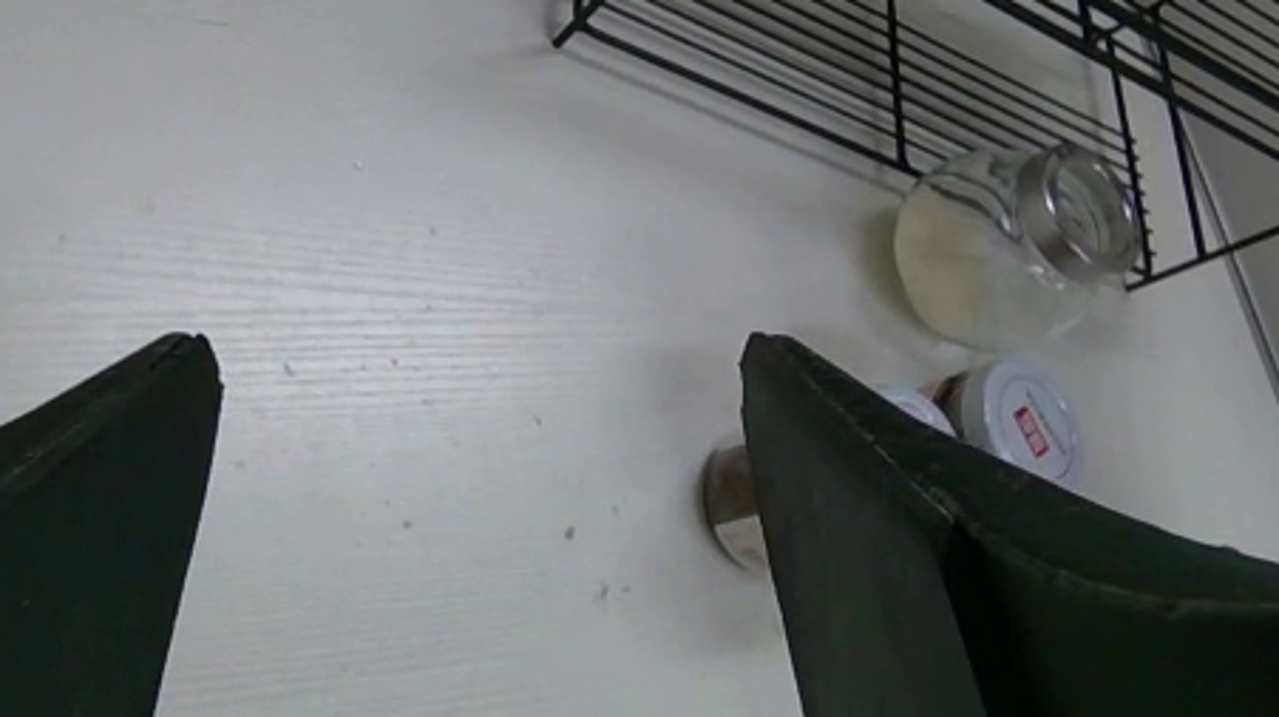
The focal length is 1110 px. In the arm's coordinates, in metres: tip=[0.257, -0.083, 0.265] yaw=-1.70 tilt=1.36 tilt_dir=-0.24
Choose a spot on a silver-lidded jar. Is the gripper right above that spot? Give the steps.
Silver-lidded jar: pixel (1013, 239)
Where the gripper would land: (131, 595)
Offset right in the picture ≈ 0.370 m
Offset up in the picture ≈ 0.175 m
Picture right, in the arm's axes = (cos(yaw), sin(yaw)) = (cos(-1.70), sin(-1.70)) = (-0.129, -0.992)
Picture up, in the arm's axes = (-sin(yaw), cos(yaw)) = (0.992, -0.129)
Move = offset right * picture right + offset up * picture up = 0.370 * (-0.129, -0.992) + 0.175 * (0.992, -0.129) = (0.126, -0.390) m
Target = tip + move = (0.257, -0.083) + (0.126, -0.390) = (0.383, -0.473) m
Length of the move = sqrt(0.126^2 + (-0.390)^2) = 0.410 m
Lined up (within 0.02 m)? 0.410 >= 0.02, so no
